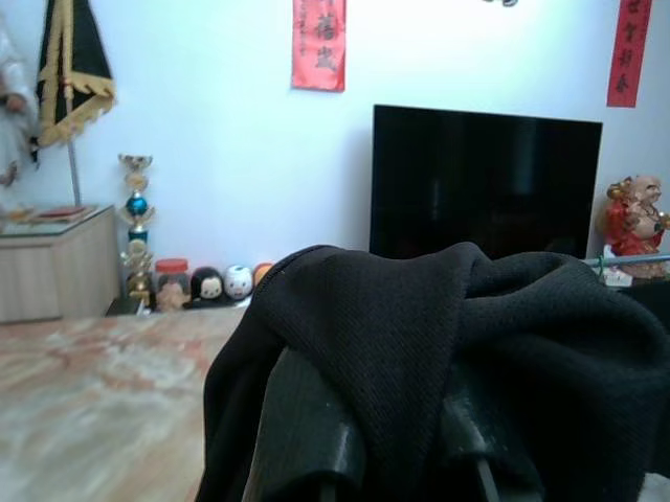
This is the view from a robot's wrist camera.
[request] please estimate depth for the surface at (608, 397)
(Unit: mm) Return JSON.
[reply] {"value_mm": 63}
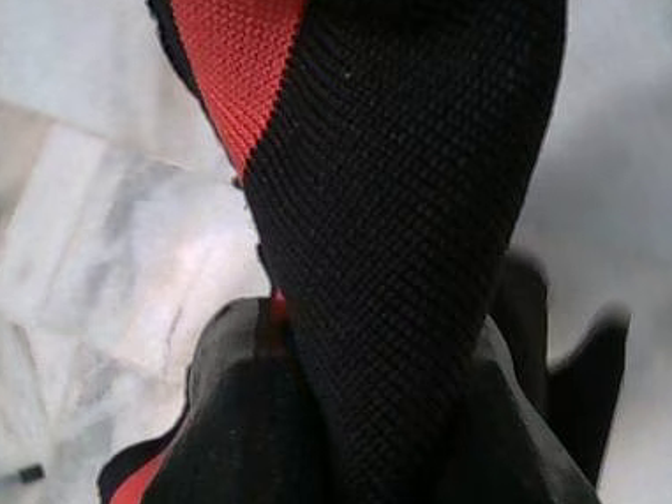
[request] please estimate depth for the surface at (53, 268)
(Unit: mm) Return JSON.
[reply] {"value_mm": 1009}
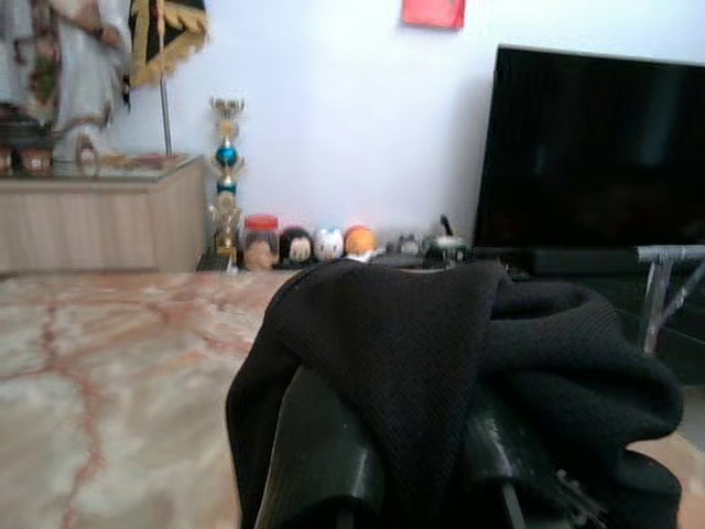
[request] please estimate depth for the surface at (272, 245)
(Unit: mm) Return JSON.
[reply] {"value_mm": 1304}
